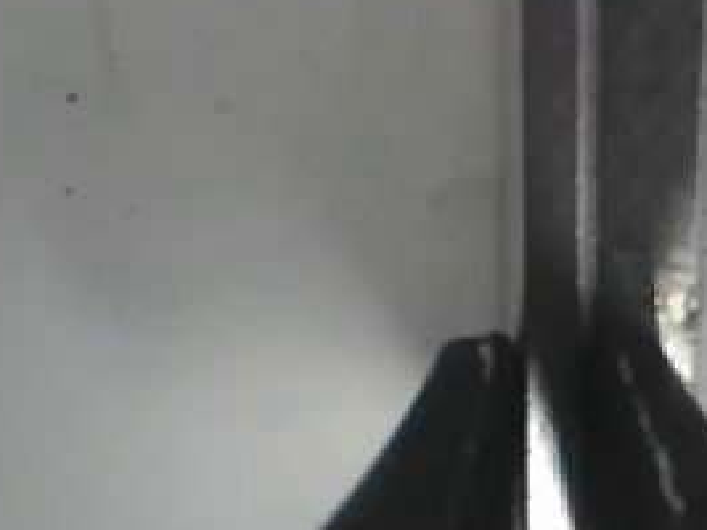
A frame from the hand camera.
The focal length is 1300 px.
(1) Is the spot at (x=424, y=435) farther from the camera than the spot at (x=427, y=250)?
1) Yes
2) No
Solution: 2) No
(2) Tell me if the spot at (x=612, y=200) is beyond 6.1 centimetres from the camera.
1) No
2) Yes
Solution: 2) Yes
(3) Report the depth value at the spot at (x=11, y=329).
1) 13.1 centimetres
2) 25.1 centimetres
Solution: 1) 13.1 centimetres
